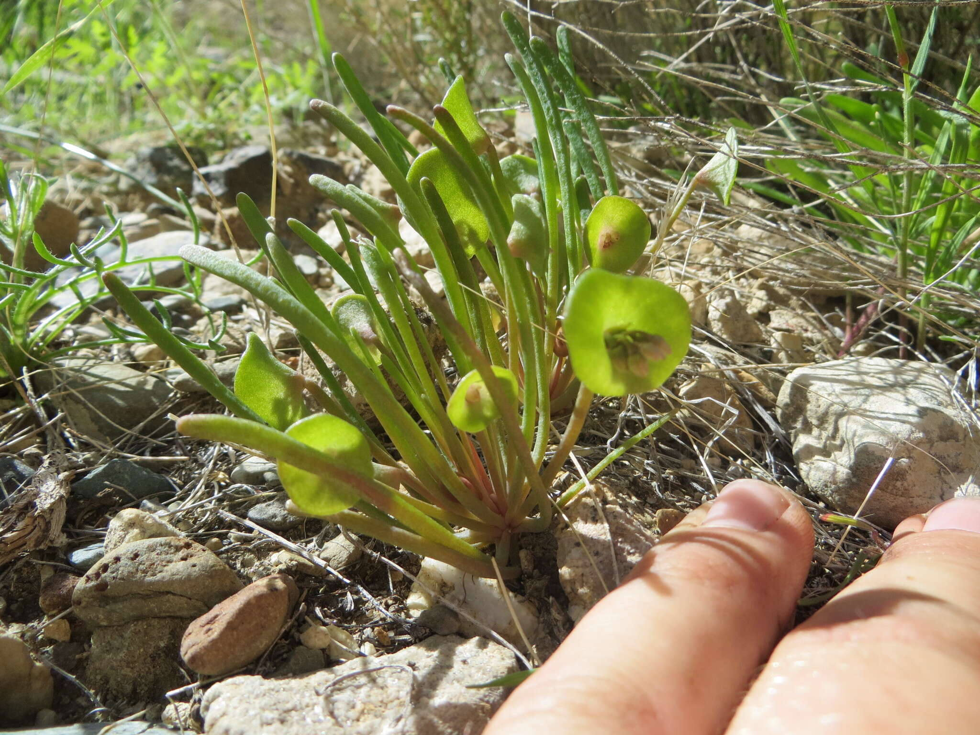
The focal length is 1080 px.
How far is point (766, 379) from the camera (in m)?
0.200
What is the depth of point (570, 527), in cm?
15.7
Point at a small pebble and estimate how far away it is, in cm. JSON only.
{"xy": [239, 626], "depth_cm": 14.8}
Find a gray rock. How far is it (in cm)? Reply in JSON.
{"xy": [154, 583], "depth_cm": 15.3}
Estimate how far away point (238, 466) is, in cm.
18.9
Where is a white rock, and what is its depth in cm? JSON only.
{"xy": [601, 546], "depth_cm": 15.3}
